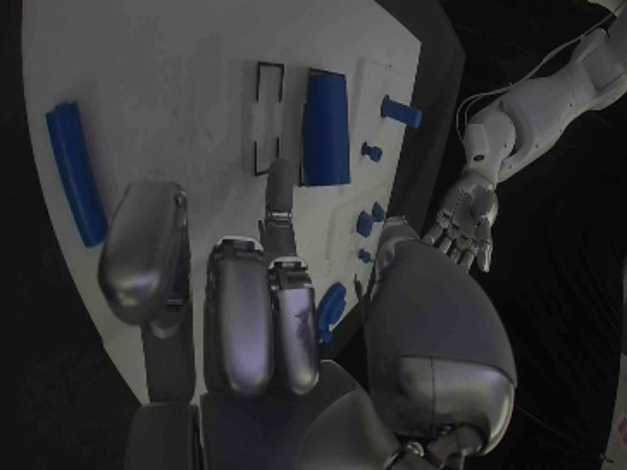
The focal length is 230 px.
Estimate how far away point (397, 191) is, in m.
0.394
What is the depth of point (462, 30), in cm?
92.0
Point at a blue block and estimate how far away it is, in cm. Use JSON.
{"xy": [324, 126], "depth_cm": 14.4}
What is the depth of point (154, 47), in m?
0.077
